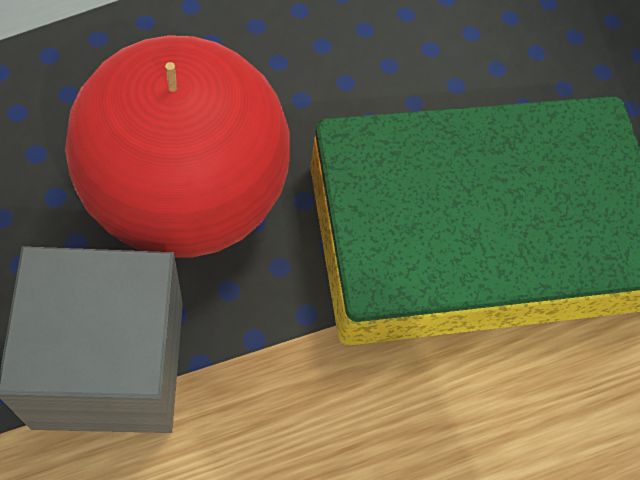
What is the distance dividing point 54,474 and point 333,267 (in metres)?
0.106

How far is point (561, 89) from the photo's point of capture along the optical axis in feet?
1.086

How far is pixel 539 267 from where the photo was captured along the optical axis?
263 mm

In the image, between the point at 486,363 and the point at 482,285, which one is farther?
the point at 486,363

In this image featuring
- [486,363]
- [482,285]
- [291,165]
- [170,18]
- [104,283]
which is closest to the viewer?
[104,283]

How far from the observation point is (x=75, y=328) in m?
0.228

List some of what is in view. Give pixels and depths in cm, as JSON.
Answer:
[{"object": "block", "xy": [93, 340], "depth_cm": 22.7}]

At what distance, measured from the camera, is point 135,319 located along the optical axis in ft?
0.758

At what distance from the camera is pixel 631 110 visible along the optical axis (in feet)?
1.081

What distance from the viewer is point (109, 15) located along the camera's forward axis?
1.077ft

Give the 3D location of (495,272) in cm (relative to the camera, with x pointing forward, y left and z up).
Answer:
(26.1, -5.4, -1.0)

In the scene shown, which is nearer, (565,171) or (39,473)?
(39,473)

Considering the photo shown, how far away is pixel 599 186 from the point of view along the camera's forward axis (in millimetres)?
278

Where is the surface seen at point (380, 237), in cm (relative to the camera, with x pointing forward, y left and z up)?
(26.3, -1.9, 0.1)

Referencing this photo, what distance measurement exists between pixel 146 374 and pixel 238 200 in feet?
0.186

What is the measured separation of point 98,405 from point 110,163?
0.067 metres

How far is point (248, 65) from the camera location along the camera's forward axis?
25.8cm

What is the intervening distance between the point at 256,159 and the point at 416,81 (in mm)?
106
